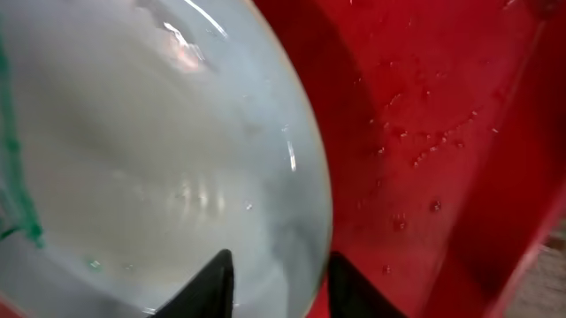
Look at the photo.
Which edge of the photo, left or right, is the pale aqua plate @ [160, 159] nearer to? left
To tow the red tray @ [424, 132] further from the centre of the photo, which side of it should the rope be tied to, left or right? right
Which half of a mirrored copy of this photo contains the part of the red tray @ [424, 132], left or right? left
